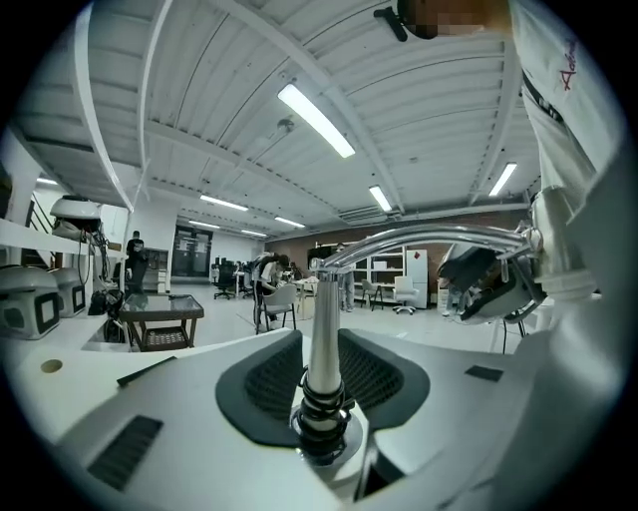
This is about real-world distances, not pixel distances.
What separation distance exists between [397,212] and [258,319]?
433.5 cm

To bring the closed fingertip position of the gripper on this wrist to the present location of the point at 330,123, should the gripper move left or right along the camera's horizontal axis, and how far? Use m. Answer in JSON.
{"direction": "right", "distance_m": 0.139}

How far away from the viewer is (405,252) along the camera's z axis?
3651 millimetres

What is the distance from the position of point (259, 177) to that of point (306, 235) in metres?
2.909

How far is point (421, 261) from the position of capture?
337.9 cm

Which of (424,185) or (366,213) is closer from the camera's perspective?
(424,185)

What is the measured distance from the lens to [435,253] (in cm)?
361.0

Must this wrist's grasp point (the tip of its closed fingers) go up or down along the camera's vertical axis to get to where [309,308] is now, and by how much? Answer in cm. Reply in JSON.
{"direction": "down", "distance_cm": 127.8}

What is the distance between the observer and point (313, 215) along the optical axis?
5.108 m

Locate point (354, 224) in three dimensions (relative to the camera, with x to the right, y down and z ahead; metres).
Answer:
(1.241, -0.952, 4.825)

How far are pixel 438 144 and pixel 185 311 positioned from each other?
11.984 feet

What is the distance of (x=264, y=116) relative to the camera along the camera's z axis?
4.928ft

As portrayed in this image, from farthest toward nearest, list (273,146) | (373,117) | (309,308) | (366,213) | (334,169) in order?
(366,213), (309,308), (334,169), (273,146), (373,117)

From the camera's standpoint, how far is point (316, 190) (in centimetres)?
350.0

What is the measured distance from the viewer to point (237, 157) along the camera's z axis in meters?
2.189

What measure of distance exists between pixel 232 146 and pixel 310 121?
5.003 ft

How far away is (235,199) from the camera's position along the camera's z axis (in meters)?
3.895

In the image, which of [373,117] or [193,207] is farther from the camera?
[193,207]

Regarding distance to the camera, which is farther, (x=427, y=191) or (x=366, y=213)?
(x=366, y=213)

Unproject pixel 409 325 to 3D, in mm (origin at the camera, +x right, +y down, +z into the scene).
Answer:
(1670, 1320, 2312)

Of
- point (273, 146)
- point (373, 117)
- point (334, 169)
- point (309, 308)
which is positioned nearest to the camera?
point (373, 117)

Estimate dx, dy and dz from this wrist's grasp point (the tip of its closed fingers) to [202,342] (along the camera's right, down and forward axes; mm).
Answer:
(-1469, 1104, 1378)

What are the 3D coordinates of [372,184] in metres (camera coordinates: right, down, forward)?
(1.247, -1.544, 3.090)

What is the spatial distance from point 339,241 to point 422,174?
3074 mm

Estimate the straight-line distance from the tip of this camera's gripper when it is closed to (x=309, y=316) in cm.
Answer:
304.2

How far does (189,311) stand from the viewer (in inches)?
33.95

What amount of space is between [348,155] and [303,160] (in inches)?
39.31
